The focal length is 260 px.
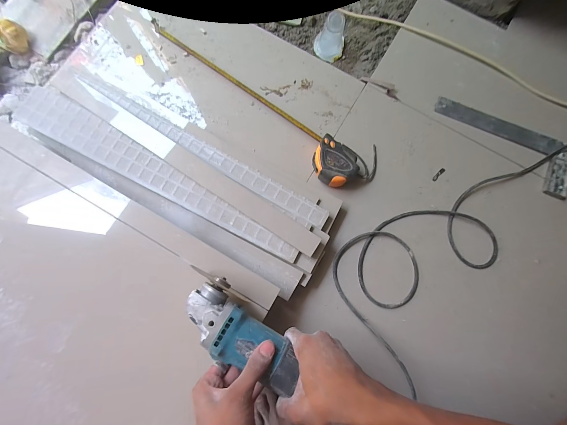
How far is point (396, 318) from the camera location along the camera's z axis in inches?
19.30

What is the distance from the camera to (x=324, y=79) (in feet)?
1.900

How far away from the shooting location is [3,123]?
17.68 inches

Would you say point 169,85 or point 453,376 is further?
point 169,85

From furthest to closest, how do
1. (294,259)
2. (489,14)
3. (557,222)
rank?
(489,14) → (557,222) → (294,259)

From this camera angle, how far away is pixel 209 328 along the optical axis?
1.106 feet

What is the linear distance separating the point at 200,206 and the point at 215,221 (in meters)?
0.041

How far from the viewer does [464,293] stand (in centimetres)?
51.4

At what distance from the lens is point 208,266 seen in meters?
0.424

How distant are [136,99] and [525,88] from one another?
84.0cm

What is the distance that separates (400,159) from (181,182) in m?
0.443

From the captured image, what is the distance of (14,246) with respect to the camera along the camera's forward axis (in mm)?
419

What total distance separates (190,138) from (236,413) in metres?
0.444

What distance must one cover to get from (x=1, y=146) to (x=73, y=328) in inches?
13.20

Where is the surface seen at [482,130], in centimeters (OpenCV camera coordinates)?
(42.6, -17.5, 55.9)

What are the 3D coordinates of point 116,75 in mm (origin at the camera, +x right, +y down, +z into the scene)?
(-355, -292, 556)

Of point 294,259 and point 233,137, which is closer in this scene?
point 294,259

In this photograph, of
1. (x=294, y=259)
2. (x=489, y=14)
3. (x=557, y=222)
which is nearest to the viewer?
(x=294, y=259)

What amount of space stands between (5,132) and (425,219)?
77.6 cm

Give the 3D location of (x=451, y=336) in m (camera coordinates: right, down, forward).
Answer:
(0.321, 0.237, 0.499)

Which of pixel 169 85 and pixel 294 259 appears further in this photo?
pixel 169 85

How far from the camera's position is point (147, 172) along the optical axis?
0.484m

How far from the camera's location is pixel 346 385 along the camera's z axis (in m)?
0.285
